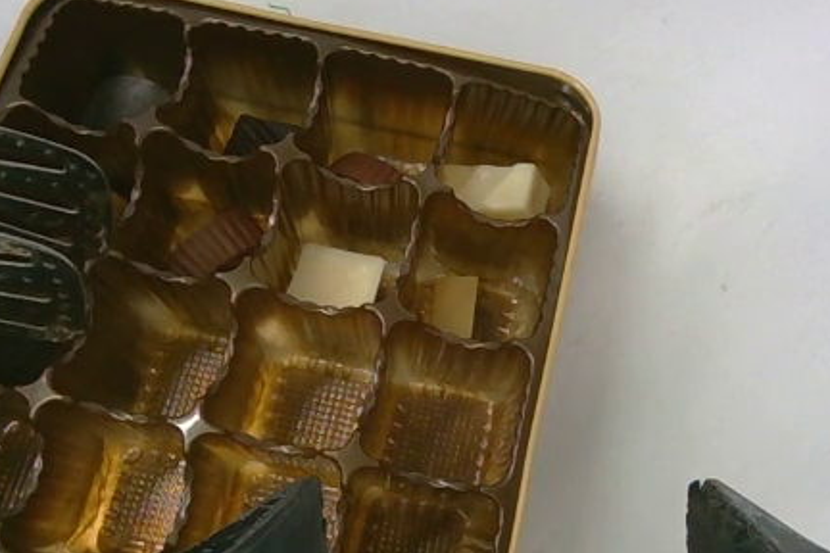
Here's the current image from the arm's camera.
Quick one: fingertip distance to the small shiny dimpled tray @ [350, 168]?
A) 0.074 m
B) 0.159 m
Answer:
B
